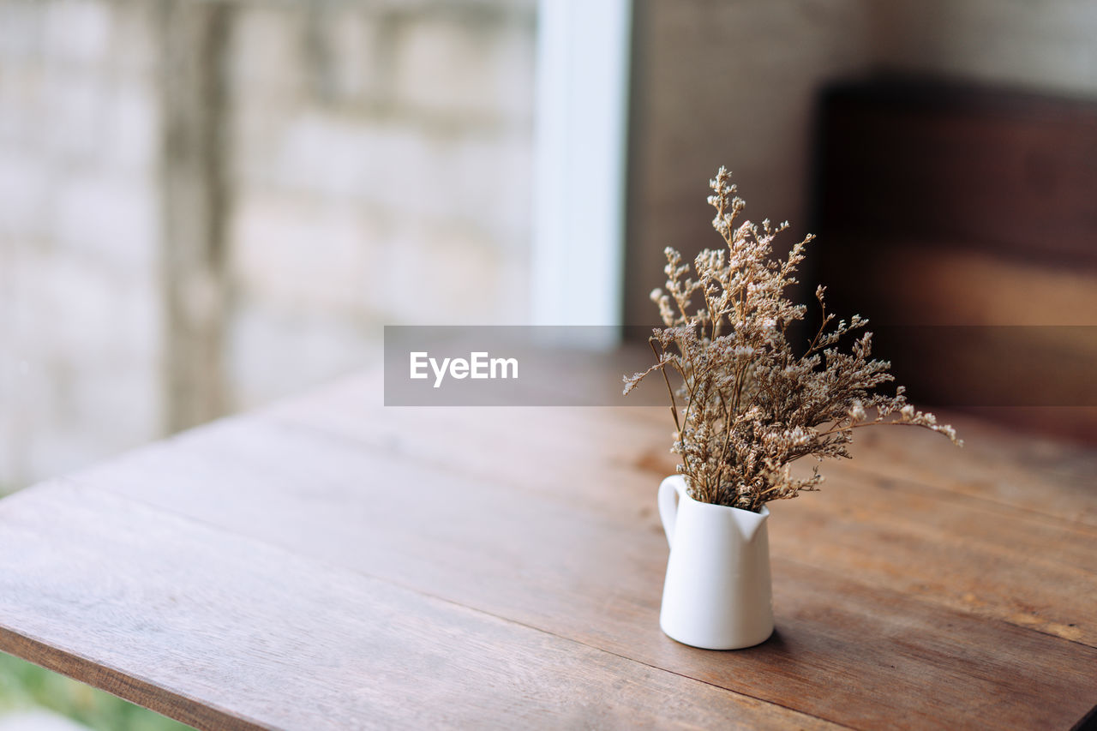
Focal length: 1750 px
Q1. Calculate the distance from the white ceramic pitcher at column 714, row 572 to the dried flower bouquet at column 759, row 368. (Unit: inches)
A1. 4.5

Q2. Find the distance between the pitcher handle at column 670, row 504 and pixel column 345, row 611. (Unit: inches)
A2. 7.5

Q3. Need to know the nearer one: pixel column 165, row 120 or the pitcher handle.
A3. pitcher handle

Q4. Compute the depth difference, pixel column 24, row 21 minus pixel column 345, row 611. (Unit: inches)
A4. 7.2

Q5. What's the depth of the white ceramic pitcher in this frame, in inches?
A5. 36.4

Q6. Find the distance between the dried flower bouquet and the camera. (Unit: inches)
A6. 35.1

